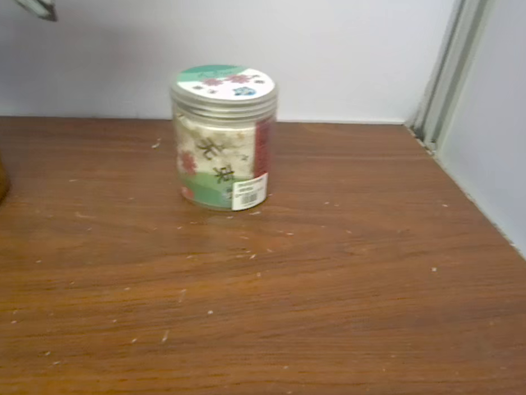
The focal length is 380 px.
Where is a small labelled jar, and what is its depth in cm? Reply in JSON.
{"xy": [223, 96], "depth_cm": 27.3}
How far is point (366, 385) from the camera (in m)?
0.208
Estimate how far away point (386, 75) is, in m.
0.475
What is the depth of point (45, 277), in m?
0.254
